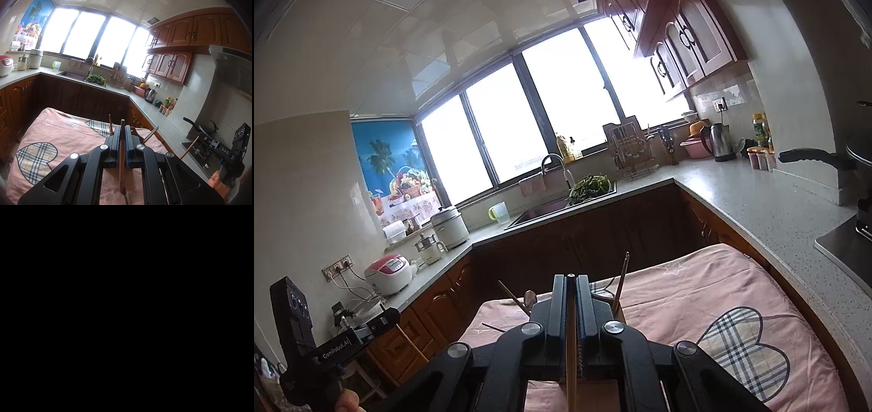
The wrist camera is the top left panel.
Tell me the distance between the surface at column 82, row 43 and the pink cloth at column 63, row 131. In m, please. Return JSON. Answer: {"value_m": 1.871}
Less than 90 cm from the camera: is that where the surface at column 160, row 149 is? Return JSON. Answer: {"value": true}
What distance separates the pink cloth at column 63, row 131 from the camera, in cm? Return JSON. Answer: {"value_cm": 41.0}
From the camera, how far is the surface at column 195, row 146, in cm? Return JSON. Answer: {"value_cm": 56.3}
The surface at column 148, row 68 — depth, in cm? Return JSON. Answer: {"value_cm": 163.2}
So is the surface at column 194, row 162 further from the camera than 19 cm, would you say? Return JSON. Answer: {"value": true}
